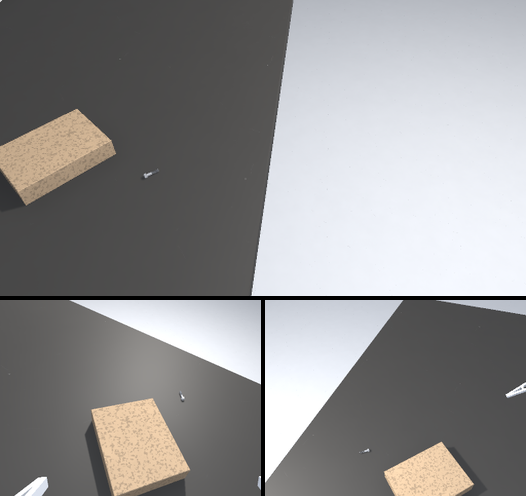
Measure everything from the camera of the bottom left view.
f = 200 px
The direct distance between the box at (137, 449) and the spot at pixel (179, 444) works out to 8.9cm.
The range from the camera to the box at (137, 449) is 29.9cm.
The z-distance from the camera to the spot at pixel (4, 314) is 57.6cm.
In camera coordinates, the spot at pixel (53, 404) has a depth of 38.3cm.
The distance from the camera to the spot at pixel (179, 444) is 34.4cm.
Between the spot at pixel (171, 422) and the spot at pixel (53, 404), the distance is 21.7cm.
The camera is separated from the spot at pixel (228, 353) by 193.9cm.
